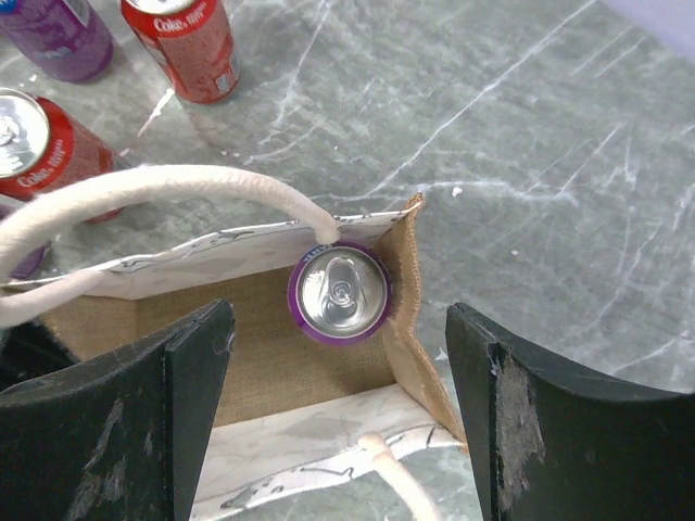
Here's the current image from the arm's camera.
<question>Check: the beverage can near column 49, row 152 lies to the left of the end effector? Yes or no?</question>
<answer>Yes</answer>
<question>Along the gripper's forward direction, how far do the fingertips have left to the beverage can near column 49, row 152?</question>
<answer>About 12.4 cm, forward only.</answer>
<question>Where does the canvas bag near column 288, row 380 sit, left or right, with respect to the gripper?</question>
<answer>I'm going with left.</answer>
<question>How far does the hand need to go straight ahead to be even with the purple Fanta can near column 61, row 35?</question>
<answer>Roughly 23.8 cm.</answer>
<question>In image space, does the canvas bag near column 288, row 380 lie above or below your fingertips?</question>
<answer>In the shot, the canvas bag near column 288, row 380 is below the fingertips.</answer>
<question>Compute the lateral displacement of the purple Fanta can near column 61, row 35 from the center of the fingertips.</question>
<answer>About 21.2 cm to the left.</answer>
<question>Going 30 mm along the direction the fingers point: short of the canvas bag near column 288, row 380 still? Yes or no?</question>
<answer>Yes</answer>
